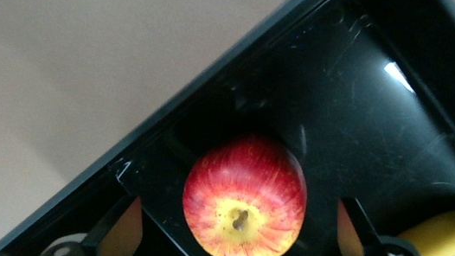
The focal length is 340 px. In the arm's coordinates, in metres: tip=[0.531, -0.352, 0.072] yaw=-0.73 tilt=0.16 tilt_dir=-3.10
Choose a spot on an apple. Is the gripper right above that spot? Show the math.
Apple: at (245, 200)
Where the gripper would land: (243, 201)
Gap right in the picture ≈ 0.001 m
Gap up in the picture ≈ 0.001 m
Picture right, in the arm's axes = (cos(yaw), sin(yaw)) = (cos(-0.73), sin(-0.73)) = (0.745, -0.667)
Picture up, in the arm's axes = (-sin(yaw), cos(yaw)) = (0.667, 0.745)
Move = gap right × picture right + gap up × picture up = 0.001 × (0.745, -0.667) + 0.001 × (0.667, 0.745) = (0.001, 0.000) m
Goal = tip + move = (0.531, -0.352) + (0.001, 0.000) = (0.532, -0.352) m
Distance to move = √(0.001² + 0.000²) = 0.001 m
Lined up (within 0.02 m)? 0.001 < 0.02, so yes
